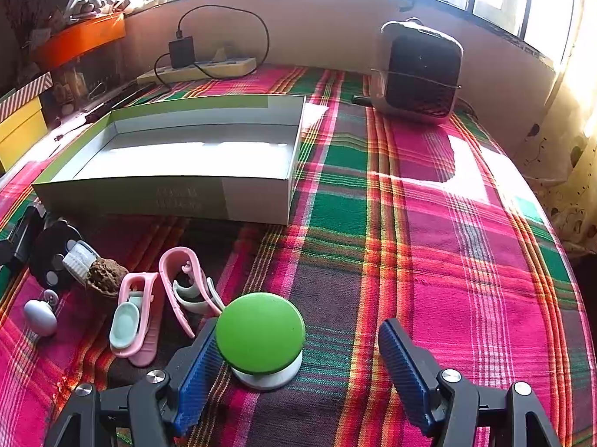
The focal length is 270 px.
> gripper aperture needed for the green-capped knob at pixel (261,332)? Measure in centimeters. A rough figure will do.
3
